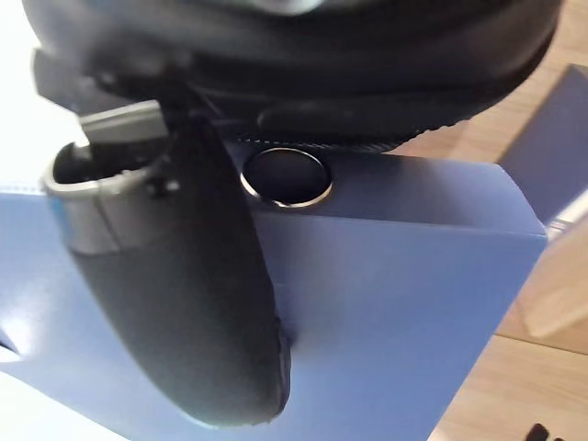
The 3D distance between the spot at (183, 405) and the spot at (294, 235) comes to 5.5cm.
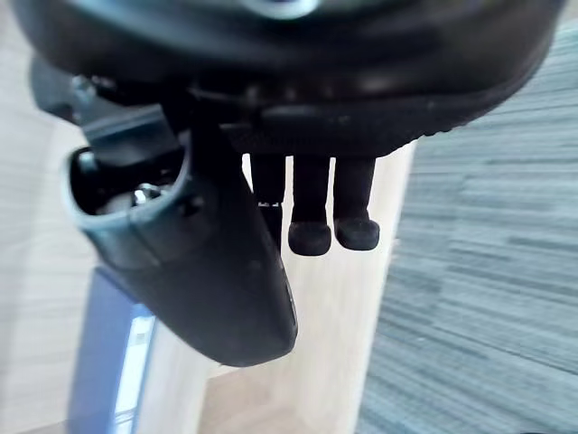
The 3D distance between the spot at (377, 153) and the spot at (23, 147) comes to 61.1cm.
